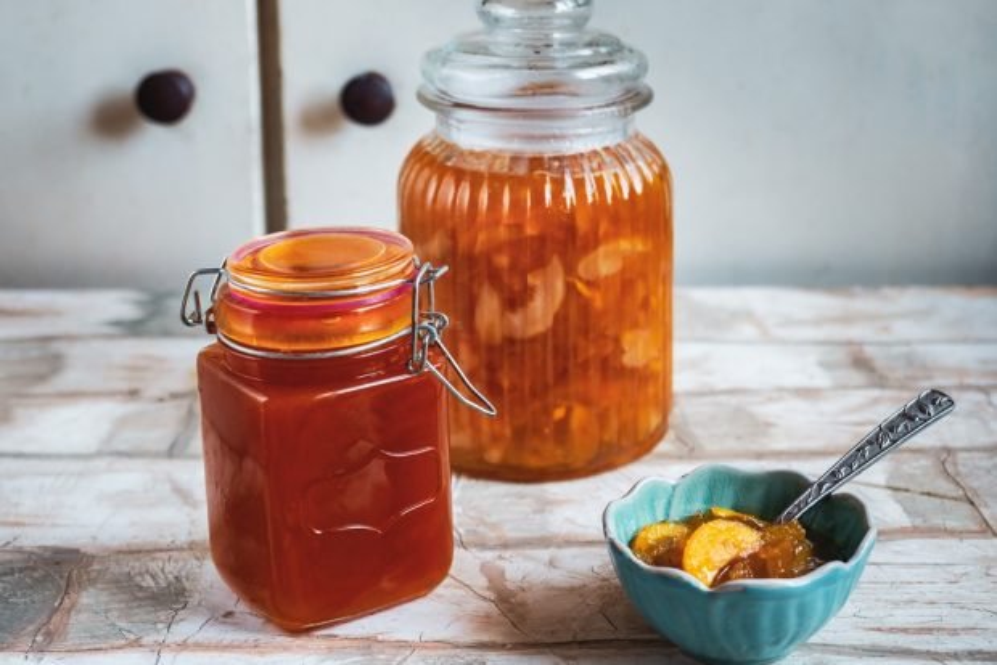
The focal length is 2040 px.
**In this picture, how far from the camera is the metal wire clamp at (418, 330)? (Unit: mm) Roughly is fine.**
768

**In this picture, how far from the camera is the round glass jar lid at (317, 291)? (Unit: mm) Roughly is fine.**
741

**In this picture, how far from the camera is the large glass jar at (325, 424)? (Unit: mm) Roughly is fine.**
749

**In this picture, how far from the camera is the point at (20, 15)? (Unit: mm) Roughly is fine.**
1107

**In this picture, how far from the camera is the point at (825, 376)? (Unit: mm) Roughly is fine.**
1007

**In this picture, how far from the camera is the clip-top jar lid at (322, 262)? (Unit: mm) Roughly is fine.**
756

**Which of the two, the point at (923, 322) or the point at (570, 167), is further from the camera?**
point at (923, 322)

